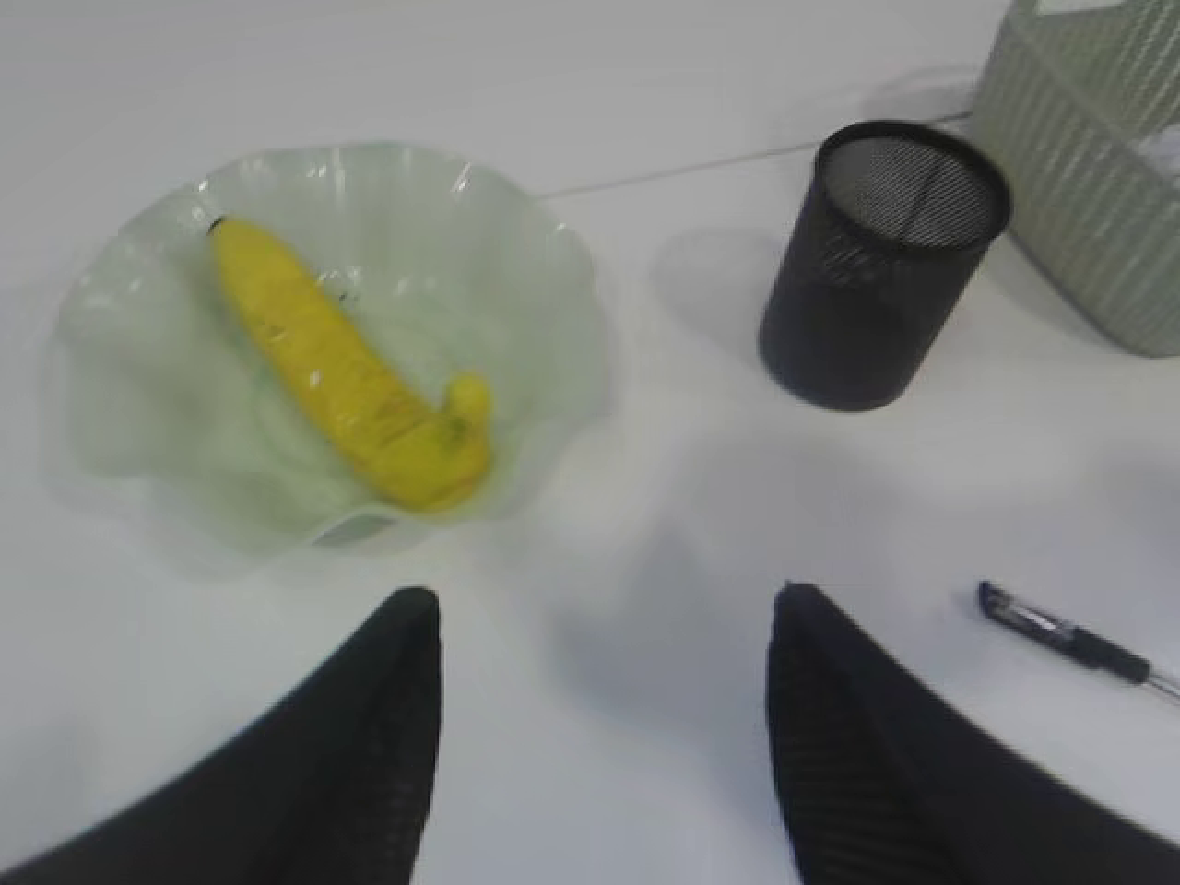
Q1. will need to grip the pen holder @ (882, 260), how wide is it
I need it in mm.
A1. ~75 mm.

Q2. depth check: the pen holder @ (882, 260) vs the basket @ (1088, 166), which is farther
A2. The basket.

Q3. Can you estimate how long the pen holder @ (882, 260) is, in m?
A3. ~0.132 m.

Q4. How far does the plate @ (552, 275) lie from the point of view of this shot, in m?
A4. ~0.417 m.

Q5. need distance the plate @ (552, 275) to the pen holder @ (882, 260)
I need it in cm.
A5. ~14.4 cm.

